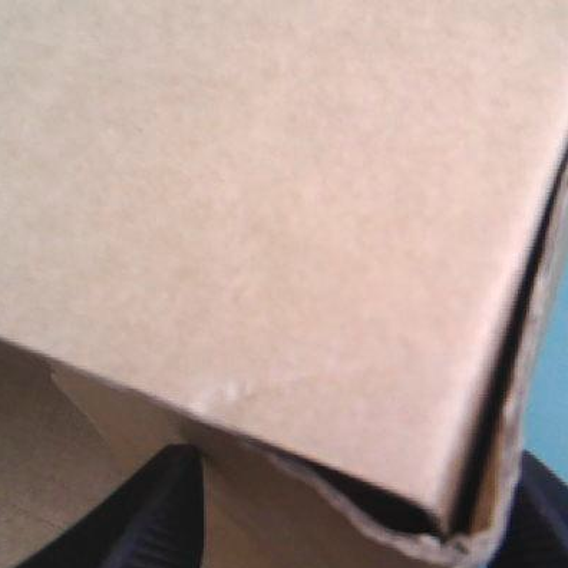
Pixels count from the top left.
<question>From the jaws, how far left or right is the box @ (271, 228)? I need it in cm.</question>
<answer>Left by 1.1 cm.</answer>
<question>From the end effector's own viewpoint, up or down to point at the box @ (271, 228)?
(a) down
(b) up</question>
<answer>b</answer>
